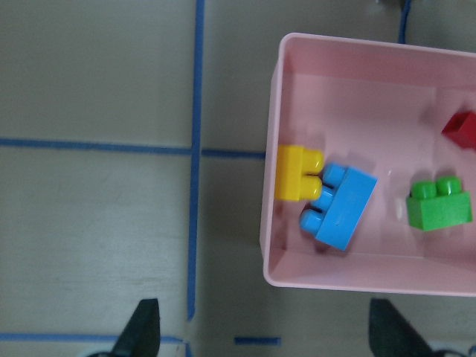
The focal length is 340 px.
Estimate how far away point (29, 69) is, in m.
0.41
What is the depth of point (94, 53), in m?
0.41
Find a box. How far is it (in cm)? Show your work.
Position in the image: (372, 279)
Edge pixels: (366, 290), (380, 43)
Apparent size = sqrt((380 - 366)^2 + (290 - 43)^2) = 247 px
True size ≈ 23.6 cm
Depth = focal length * true size / apparent size = 340 * 23.6 / 247 = 32.5 cm
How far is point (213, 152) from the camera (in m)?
0.43
